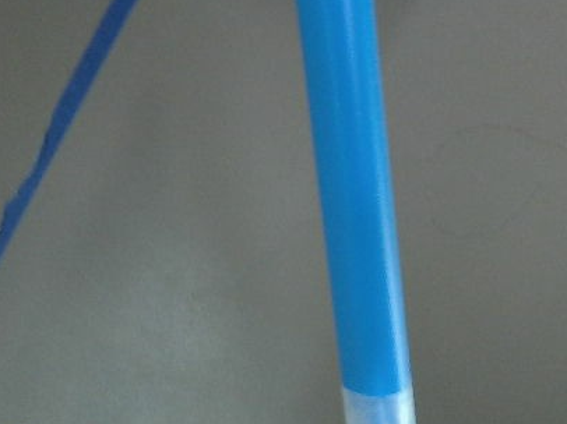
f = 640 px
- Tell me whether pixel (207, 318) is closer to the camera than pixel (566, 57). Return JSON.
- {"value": false}
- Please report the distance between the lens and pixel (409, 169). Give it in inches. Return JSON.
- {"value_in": 13.5}
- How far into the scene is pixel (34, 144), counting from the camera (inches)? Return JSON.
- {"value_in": 13.1}
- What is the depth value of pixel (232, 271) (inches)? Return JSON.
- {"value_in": 14.3}
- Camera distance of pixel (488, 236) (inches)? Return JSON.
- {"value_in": 14.1}
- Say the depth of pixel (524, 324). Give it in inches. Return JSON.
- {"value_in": 15.0}
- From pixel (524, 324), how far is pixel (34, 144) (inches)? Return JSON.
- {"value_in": 11.5}
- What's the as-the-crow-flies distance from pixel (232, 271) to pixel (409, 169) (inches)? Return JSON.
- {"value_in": 4.4}
